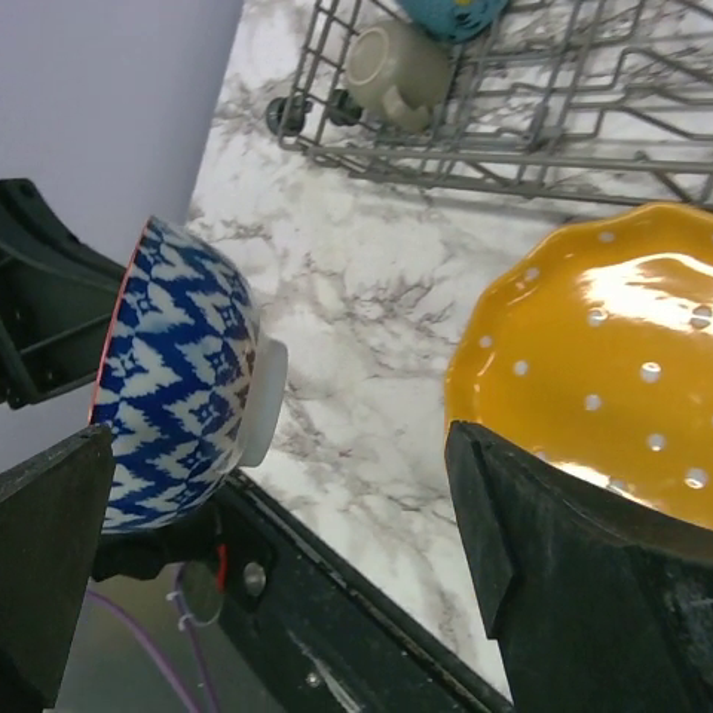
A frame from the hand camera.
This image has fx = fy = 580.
Prompt: The distance from the gripper fingertips to the orange dotted plate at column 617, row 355 is what?
Response: 0.206 m

Prompt: how far the blue-white bowl at column 190, row 379 from gripper fingers
Response: 0.035 m

Prompt: I need to know whether the dish rack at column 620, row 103 is less than 0.5 m from the hand's fingertips. Return a boolean.
Response: true

